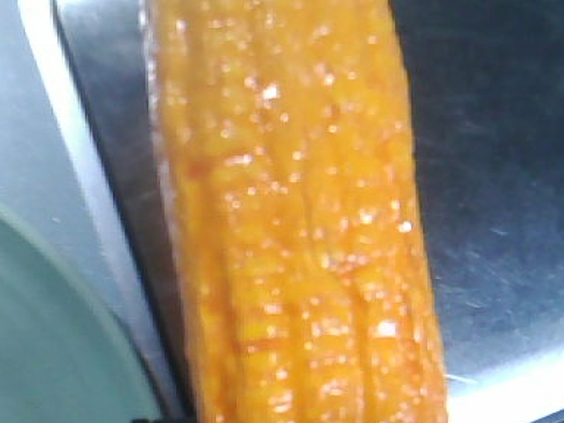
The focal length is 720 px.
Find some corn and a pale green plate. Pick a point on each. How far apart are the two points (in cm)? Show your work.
Corn: at (282, 91), depth ≈ 9.6 cm
Pale green plate: at (8, 385), depth ≈ 17.6 cm
Gap across the image ≈ 8.6 cm
Depth gap = 17.6 - 9.6 = 8.0 cm
Distance = √(gap across the image² + depth gap²) = √(8.6² + 8.0²) = 11.7 cm
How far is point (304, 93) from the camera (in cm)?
9.7
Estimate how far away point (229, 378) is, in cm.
9.2
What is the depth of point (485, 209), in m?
0.176
